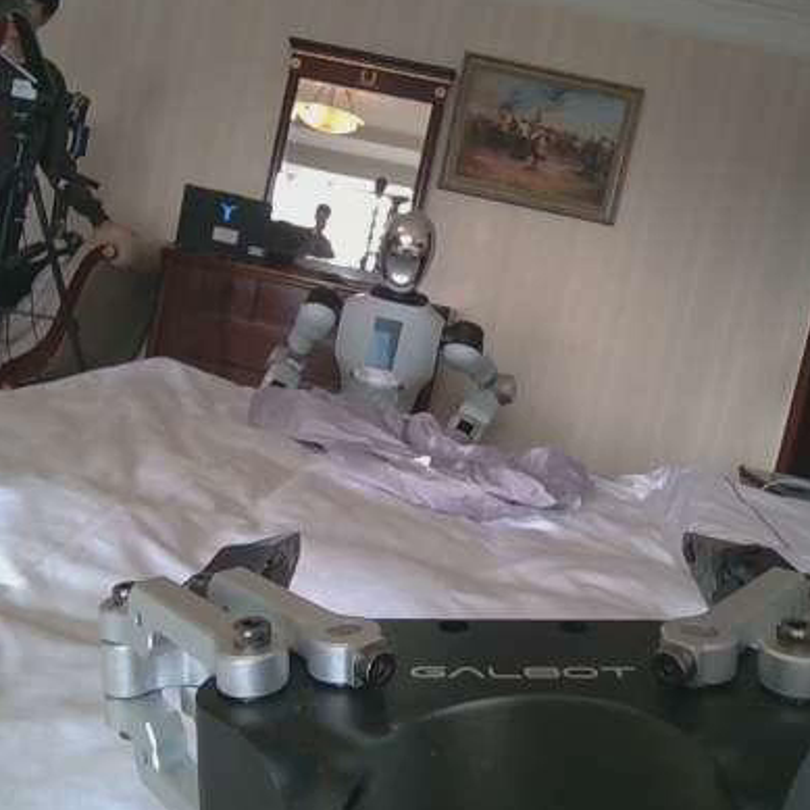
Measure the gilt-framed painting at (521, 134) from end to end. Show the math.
True size ≈ 79.4 cm
Edges: (452, 120), (627, 157)
Size in pixels = sqrt((627 - 452)^2 + (157 - 120)^2) = 179 px
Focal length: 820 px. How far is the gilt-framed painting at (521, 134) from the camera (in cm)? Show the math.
Distance from the camera = focal length * true size / size in pixels = 820 * 79.4 / 179 = 363.7 cm
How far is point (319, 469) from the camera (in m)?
1.195
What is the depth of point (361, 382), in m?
2.225
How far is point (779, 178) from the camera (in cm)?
358.8
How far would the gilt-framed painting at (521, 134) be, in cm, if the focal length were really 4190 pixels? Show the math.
Distance from the camera = focal length * true size / size in pixels = 4190 * 79.4 / 179 = 1858.6 cm
